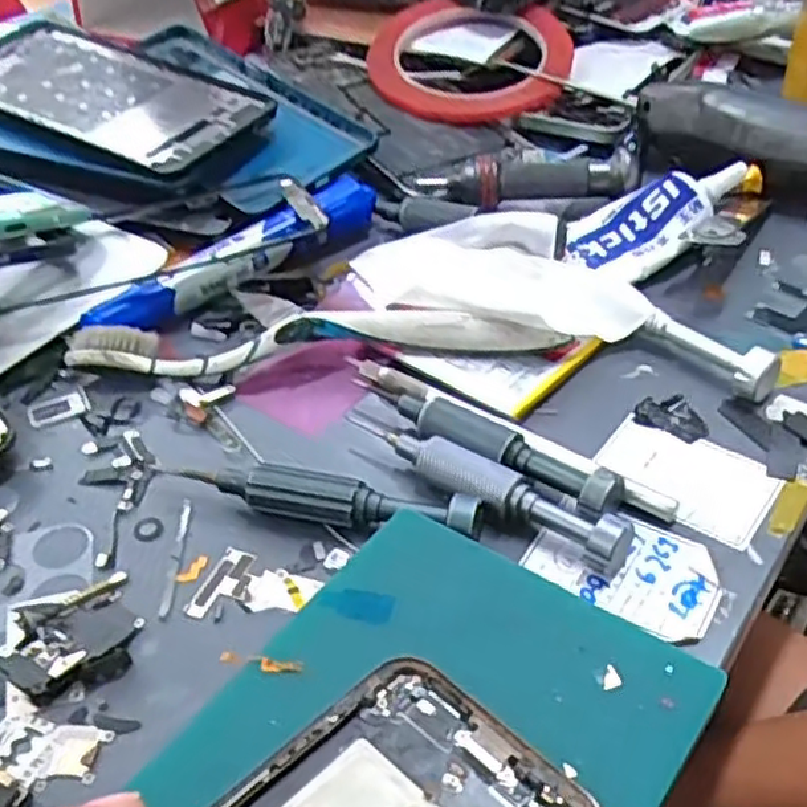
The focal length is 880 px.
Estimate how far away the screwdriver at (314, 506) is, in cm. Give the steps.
Edges: (149, 468), (482, 527)
Physical size across the line of sight: about 10.7 cm
Size in pixels = sqrt((482 - 149)^2 + (527 - 468)^2) = 338 px
Depth = focal length * physical size / size in pixels = 880 * 10.7 / 338 = 27.9 cm
